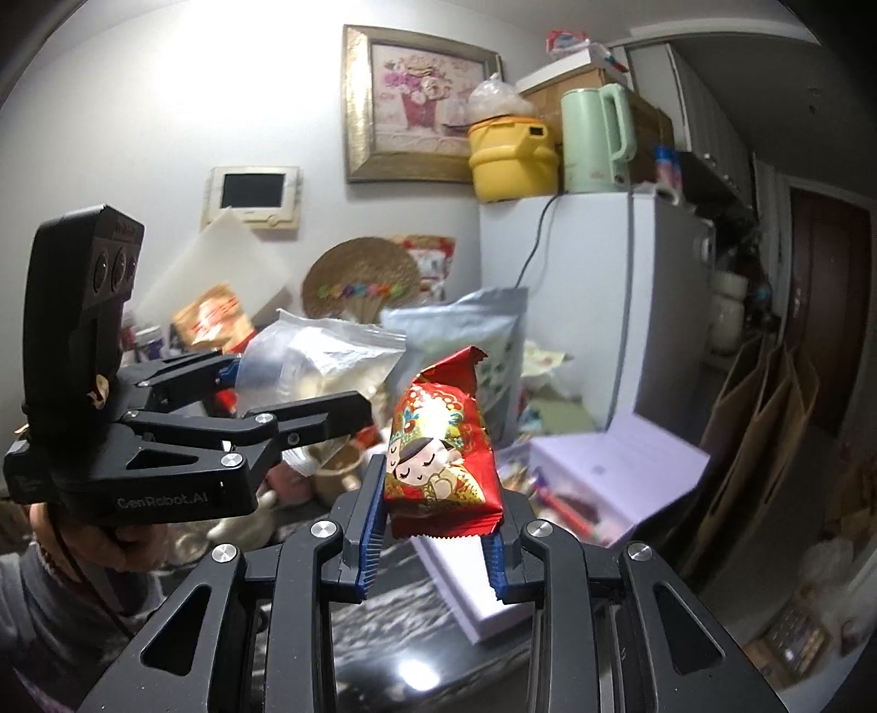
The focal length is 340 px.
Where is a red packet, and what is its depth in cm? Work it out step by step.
Position in the image: (442, 445)
Endpoints: (388, 451), (489, 440)
Size in pixels = sqrt((489 - 388)**2 + (451 - 440)**2) = 102 px
Physical size ~ 3.2 cm
Distance = focal length * physical size / size in pixels = 340 * 3.2 / 102 = 10.7 cm
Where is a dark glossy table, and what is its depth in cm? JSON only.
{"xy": [384, 631], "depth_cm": 27.7}
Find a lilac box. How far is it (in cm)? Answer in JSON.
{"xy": [620, 467], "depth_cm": 44.9}
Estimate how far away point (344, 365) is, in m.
0.149
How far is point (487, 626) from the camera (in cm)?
25.1
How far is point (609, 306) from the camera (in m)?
0.563
